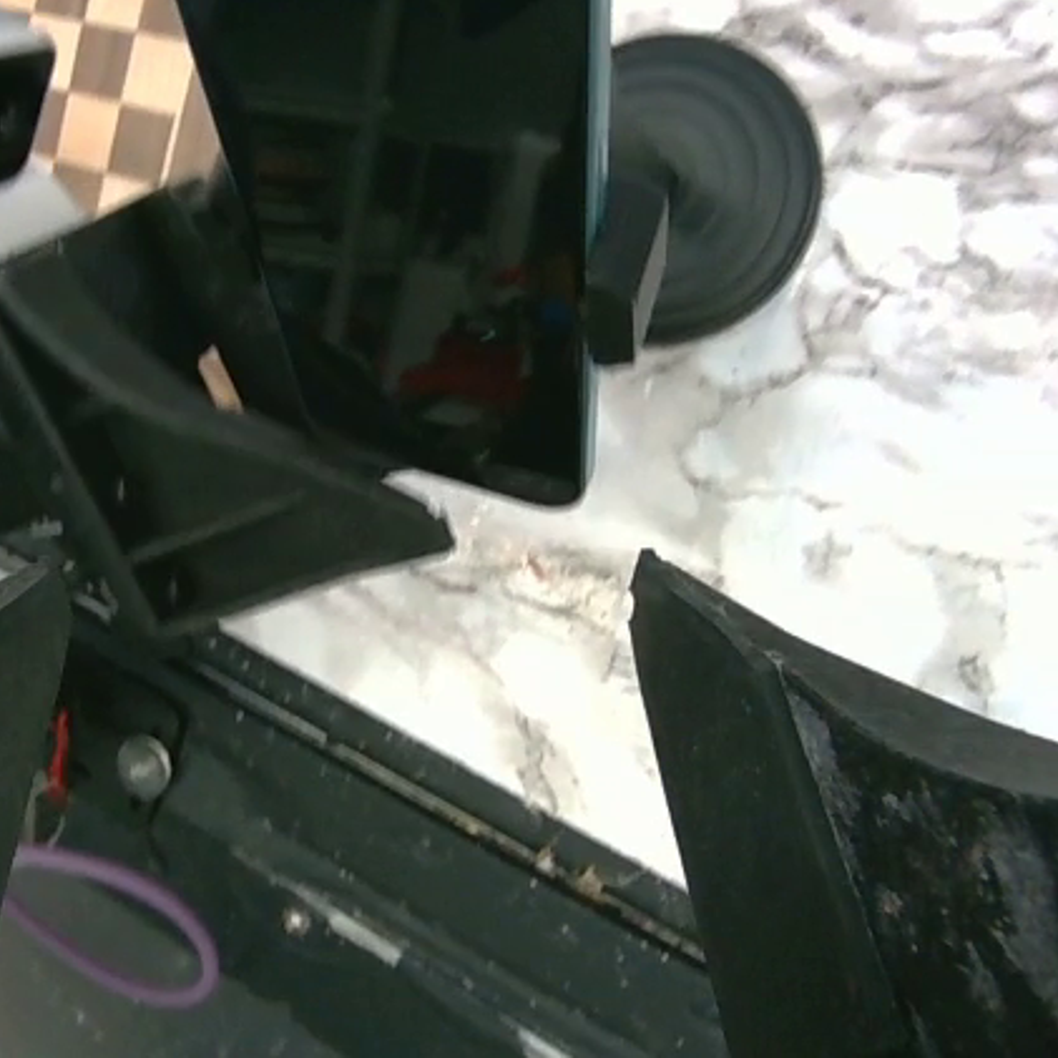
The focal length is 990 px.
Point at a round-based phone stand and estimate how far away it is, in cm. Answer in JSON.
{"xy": [707, 116], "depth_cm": 34.7}
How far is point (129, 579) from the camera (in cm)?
24.1
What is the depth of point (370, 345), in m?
0.202
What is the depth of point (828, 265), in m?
0.346
